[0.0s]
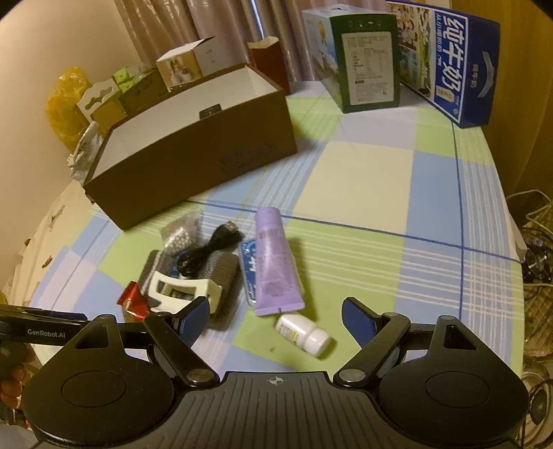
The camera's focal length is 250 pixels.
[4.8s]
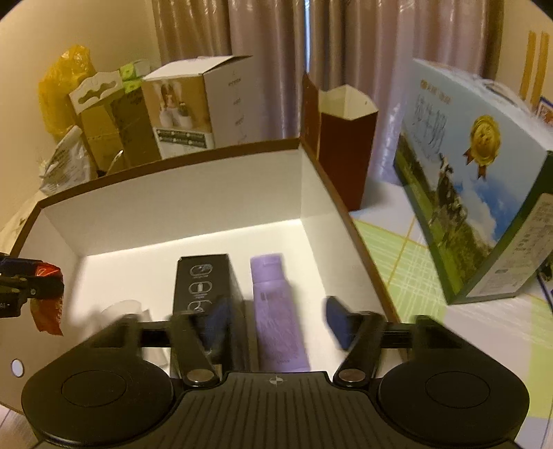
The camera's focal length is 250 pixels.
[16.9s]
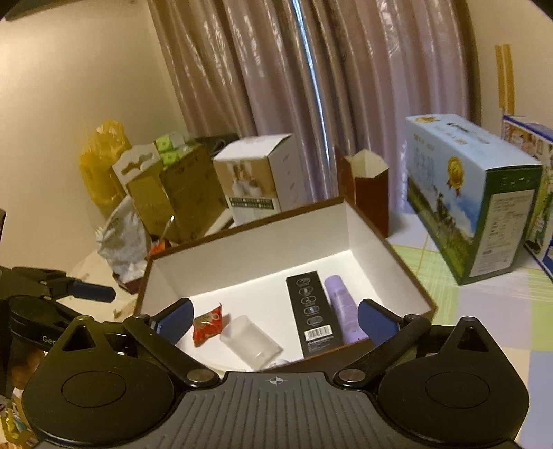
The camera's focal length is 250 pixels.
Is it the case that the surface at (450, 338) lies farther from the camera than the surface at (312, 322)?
No
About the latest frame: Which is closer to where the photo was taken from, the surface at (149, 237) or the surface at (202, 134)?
surface at (149, 237)
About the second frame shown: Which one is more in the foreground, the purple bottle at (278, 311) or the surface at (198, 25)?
purple bottle at (278, 311)
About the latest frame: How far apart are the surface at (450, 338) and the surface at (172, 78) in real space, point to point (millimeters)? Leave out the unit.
1971
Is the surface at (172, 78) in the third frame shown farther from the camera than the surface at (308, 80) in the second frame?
Yes
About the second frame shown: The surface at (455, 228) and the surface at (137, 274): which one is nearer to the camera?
surface at (455, 228)
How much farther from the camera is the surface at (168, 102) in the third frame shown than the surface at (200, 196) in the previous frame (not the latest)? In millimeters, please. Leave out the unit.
1322
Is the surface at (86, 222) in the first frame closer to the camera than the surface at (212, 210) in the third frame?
Yes
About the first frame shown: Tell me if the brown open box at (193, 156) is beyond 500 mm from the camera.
No
